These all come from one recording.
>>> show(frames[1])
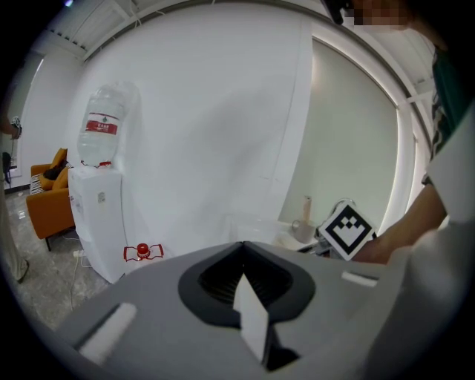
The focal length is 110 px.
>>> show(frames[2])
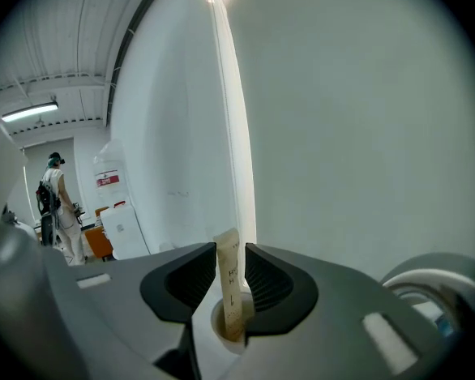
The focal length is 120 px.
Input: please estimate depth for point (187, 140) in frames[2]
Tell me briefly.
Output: The depth is 23.1 cm.
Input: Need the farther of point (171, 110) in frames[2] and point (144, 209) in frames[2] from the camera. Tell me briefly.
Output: Point (144, 209) in frames[2], it's more distant.
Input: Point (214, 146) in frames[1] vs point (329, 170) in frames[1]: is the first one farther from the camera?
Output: No
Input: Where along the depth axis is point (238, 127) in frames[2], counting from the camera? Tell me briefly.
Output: 30.0 cm or so.
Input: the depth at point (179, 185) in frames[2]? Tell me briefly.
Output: The camera is 26.6 cm from point (179, 185) in frames[2].
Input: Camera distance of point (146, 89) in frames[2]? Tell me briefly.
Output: Looks like 29.6 cm.
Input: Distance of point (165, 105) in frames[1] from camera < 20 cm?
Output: No
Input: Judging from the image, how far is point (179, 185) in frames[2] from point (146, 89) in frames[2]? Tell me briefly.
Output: About 41.1 cm, straight-line.
